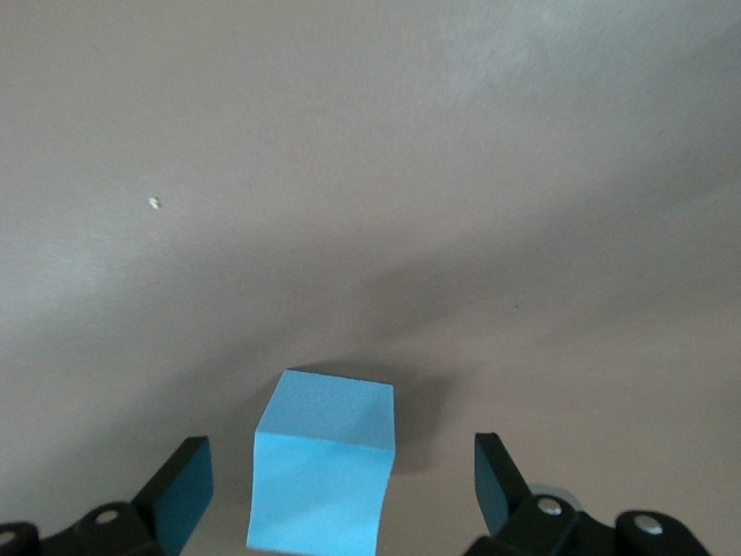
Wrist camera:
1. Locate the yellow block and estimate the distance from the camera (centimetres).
not found
